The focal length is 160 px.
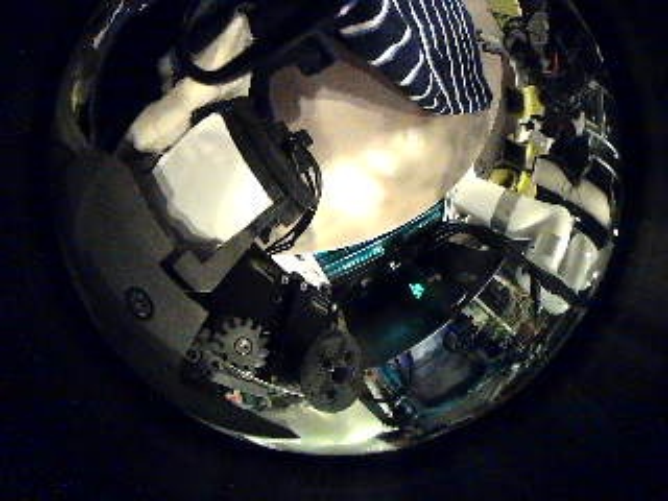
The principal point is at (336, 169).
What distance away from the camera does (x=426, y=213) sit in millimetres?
330

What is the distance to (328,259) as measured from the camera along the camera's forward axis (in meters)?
0.27

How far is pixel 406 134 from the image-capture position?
0.17m

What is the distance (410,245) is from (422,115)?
30.9 centimetres

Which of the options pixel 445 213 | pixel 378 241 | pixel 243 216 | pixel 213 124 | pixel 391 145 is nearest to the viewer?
pixel 213 124

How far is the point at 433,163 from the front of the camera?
203 millimetres

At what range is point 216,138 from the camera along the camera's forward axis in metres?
0.12

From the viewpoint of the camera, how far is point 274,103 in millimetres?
124

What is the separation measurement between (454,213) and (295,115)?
454 mm

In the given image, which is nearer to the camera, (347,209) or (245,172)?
(245,172)

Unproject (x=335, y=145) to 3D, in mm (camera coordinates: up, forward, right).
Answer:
(23, 151, -1)

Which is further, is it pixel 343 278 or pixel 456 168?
pixel 343 278

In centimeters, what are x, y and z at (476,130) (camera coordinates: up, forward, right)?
(7.1, 22.5, 26.0)

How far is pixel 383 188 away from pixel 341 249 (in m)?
0.16

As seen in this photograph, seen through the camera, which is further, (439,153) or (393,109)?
(439,153)

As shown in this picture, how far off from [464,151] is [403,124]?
0.506 ft

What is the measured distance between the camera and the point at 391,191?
0.623 feet

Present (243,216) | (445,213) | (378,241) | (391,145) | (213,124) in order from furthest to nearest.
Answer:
(445,213), (378,241), (391,145), (243,216), (213,124)

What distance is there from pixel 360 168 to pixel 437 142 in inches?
4.86

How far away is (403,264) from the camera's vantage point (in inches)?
10.89

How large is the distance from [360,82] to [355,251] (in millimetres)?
287

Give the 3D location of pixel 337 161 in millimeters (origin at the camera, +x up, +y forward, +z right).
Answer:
(7, 157, 1)

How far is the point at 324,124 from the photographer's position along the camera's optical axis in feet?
0.47
